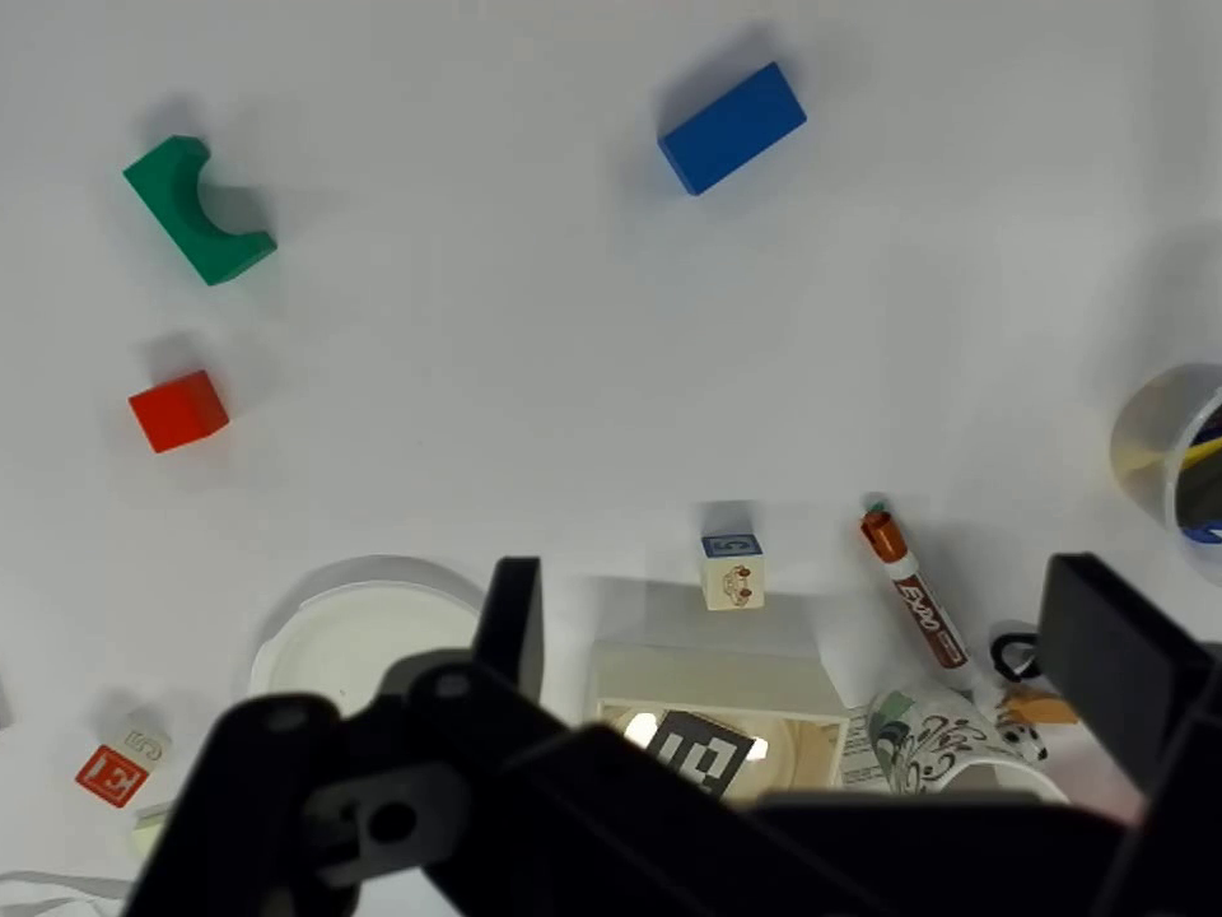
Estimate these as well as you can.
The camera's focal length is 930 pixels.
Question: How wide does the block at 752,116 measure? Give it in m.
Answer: 0.03 meters

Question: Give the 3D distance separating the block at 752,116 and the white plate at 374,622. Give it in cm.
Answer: 33 centimeters

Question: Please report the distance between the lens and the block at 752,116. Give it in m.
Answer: 0.43 meters

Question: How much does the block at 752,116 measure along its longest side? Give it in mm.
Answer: 63 millimeters

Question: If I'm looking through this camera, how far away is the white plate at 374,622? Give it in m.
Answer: 0.51 meters

